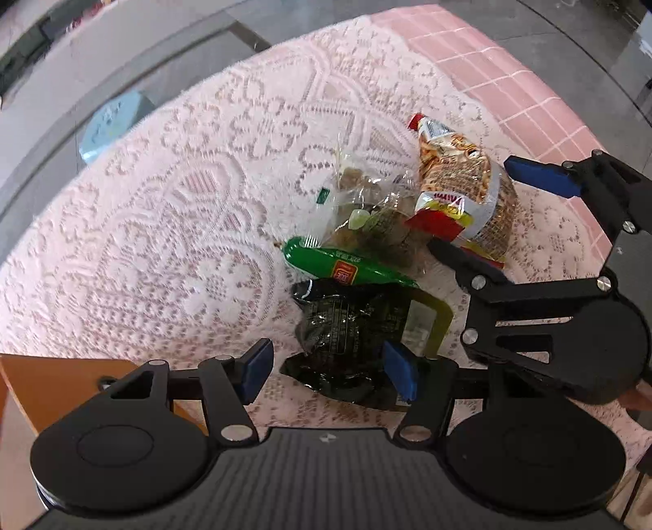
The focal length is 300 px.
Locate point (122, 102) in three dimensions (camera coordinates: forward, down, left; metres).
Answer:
(0.599, -0.469, 0.566)

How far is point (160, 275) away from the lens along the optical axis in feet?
0.647

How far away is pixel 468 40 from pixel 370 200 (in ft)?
0.972

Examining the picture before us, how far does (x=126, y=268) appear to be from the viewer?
201 millimetres

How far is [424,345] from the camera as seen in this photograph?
0.521ft

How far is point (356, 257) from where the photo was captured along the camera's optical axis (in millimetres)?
172

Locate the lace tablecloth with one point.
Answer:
(183, 228)

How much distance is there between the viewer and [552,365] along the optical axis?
0.090 metres

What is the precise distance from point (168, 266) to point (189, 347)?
0.201 ft

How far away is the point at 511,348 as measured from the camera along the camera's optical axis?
108 mm

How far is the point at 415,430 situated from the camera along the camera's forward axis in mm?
61

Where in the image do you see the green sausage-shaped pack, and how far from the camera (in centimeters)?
[342,269], 16.9 centimeters

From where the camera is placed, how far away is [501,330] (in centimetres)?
11.2

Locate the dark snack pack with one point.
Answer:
(346, 338)

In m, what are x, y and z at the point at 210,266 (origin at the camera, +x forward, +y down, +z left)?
(0.197, -0.004, 0.079)

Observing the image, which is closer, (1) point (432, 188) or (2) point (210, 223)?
(1) point (432, 188)

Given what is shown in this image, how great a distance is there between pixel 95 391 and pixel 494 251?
247mm

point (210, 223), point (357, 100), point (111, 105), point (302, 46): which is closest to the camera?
point (210, 223)

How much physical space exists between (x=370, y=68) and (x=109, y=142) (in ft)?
2.234

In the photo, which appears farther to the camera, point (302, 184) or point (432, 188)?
point (302, 184)
